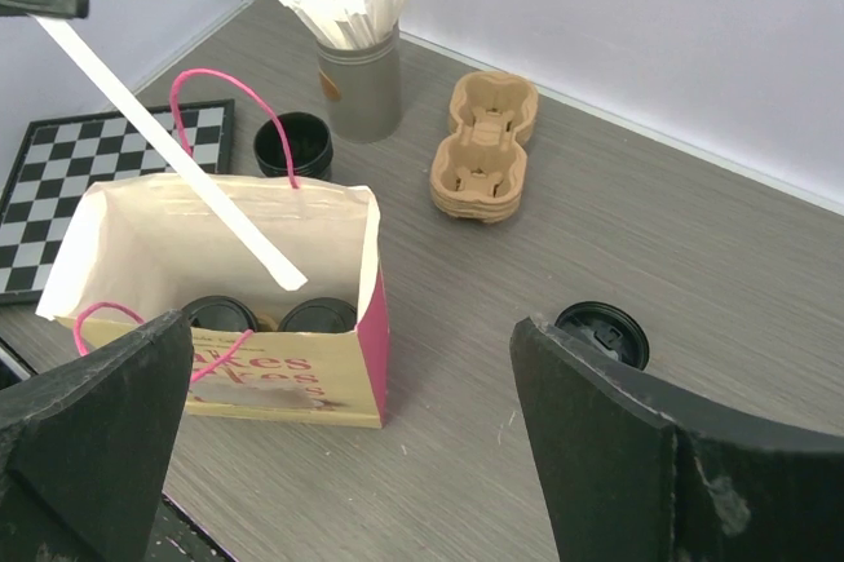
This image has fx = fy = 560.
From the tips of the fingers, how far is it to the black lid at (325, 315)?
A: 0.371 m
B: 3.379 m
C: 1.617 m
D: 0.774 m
A

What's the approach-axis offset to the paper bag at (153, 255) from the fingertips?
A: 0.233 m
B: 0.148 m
A

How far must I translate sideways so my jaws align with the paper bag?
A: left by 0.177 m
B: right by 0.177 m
A

